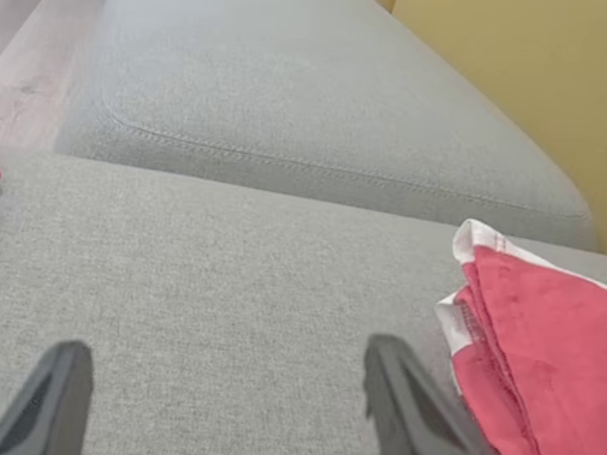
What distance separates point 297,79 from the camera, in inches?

30.1in.

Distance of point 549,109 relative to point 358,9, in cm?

47.2cm.

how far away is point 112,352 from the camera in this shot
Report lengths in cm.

27.3cm.

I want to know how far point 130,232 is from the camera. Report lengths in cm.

36.3cm.

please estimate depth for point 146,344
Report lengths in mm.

283mm.

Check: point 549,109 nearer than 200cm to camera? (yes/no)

Yes.

